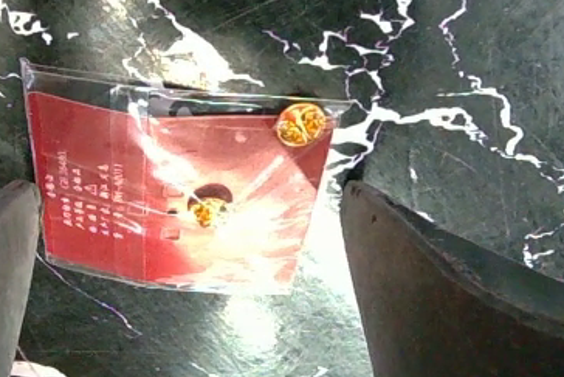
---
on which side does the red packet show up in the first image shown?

left

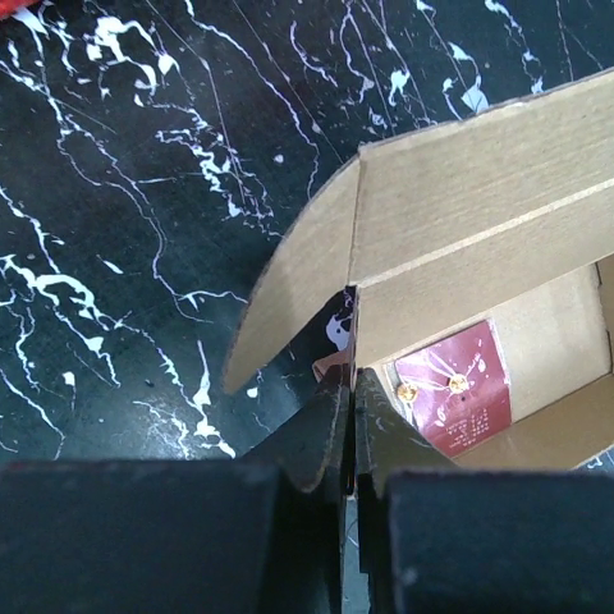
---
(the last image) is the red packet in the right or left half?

right

